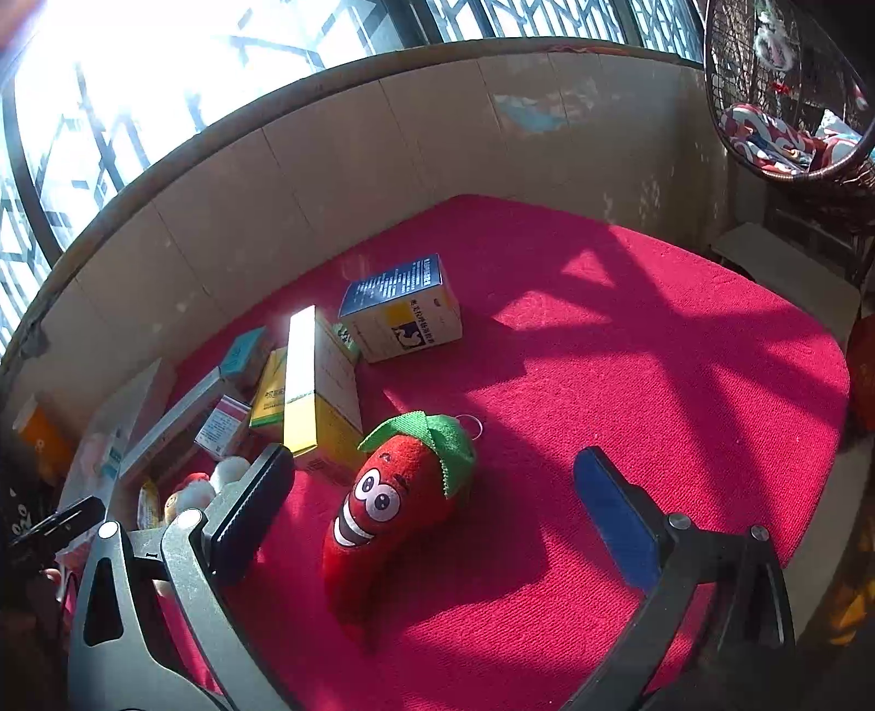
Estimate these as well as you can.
teleop here, will the blue-white box fit between the pads at 0.034 m open? Return a boolean.
Answer: false
Looking at this photo, what's the depth of the red chili plush?
Answer: ~0.131 m
Could you work out the distance between the blue-white box at (402, 314) and the red chili plush at (394, 502)?
Answer: ~0.139 m
What's the z-distance of the blue-white box from the camera?
Answer: ~0.237 m
